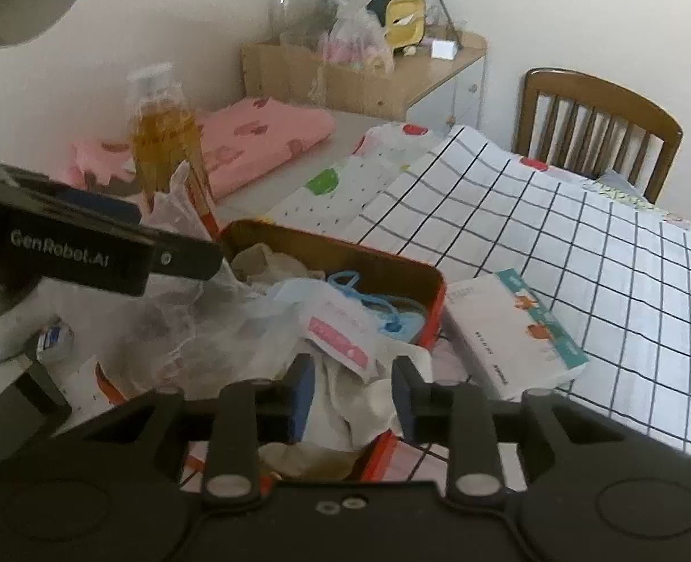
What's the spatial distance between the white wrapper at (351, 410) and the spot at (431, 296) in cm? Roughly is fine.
13

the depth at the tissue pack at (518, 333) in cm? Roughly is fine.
30

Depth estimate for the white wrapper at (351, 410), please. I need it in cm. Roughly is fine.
21

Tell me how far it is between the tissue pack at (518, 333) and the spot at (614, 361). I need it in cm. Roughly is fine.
10

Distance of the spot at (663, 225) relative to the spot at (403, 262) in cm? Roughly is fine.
40

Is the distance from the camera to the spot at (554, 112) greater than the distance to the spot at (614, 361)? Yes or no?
yes

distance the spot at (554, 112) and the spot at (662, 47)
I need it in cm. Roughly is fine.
38

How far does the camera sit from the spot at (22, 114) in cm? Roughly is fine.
42

